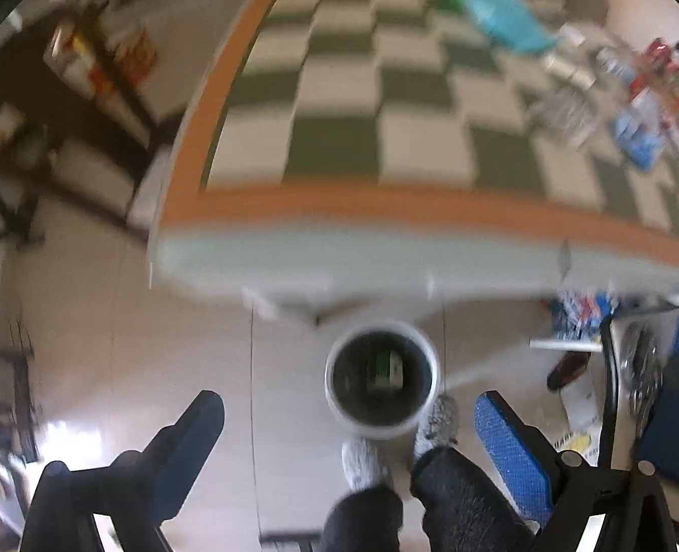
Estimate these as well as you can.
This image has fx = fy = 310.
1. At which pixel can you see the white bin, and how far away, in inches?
(382, 380), 29 inches
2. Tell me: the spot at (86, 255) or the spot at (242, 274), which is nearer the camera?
spot at (242, 274)
